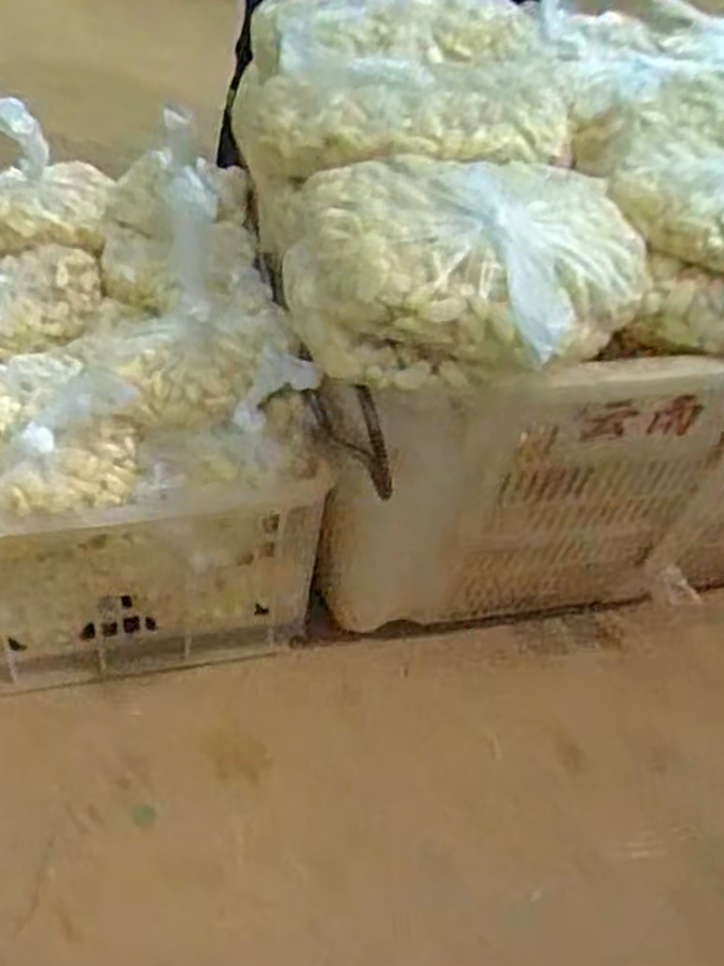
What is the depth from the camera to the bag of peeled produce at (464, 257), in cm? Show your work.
Opposite edges: (280, 271), (647, 271)
Real size across the view ≈ 23.4 cm
Size in pixels = 647 − 280 = 367 px
Focal length ≈ 930 px
Distance = focal length × real size / size in pixels = 930 × 23.4 / 367 = 59.3 cm
